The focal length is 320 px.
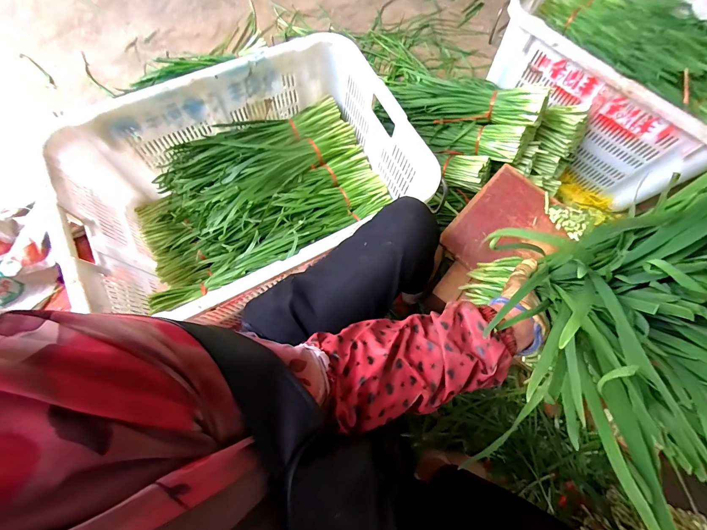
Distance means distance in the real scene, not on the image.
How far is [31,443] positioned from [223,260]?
0.629 meters

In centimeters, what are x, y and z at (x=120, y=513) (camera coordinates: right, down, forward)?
(-9.2, 9.9, 12.8)

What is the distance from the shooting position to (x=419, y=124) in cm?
85.3

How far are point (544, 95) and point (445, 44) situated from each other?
0.595 metres

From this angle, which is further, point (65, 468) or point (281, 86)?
point (281, 86)

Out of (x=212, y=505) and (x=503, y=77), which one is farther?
(x=503, y=77)

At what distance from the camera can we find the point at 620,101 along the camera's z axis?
749mm

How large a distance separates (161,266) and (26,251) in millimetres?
260

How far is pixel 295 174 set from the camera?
778 millimetres

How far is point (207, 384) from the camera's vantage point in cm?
18.9

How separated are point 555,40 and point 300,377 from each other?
0.931 meters

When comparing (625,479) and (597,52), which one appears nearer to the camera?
(625,479)

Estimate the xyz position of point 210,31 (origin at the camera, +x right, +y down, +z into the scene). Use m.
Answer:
(-0.488, -0.798, 1.101)

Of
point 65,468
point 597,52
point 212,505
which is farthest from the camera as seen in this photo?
point 597,52

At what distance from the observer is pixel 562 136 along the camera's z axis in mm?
816

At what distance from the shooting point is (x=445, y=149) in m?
0.856

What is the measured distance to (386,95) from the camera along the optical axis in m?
0.672

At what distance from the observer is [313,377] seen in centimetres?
26.1

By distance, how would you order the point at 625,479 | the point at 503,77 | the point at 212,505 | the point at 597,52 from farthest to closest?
1. the point at 503,77
2. the point at 597,52
3. the point at 625,479
4. the point at 212,505

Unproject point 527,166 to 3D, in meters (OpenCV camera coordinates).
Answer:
(0.449, -0.255, 0.835)

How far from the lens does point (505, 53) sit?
85.8 centimetres

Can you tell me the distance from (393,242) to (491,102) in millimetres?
550

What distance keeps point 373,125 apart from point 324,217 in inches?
9.41
